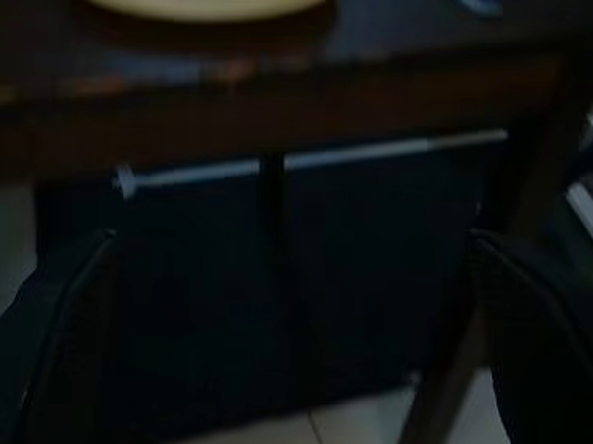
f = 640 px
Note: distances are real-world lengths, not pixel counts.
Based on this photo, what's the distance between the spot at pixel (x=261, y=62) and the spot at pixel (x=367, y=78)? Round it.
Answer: Close to 3 inches.
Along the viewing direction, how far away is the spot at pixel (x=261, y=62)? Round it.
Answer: The camera is 14 inches from the spot at pixel (x=261, y=62).
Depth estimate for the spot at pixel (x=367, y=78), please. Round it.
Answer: Roughly 16 inches from the viewpoint.
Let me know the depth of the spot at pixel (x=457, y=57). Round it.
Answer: Its depth is about 16 inches.
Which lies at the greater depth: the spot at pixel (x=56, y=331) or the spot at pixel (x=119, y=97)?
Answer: The spot at pixel (x=119, y=97).
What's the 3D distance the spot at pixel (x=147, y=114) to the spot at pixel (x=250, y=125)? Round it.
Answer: Looks like 3 inches.
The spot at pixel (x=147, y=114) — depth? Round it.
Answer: I'd say 14 inches.
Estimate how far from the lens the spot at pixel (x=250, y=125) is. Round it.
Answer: 15 inches or so.
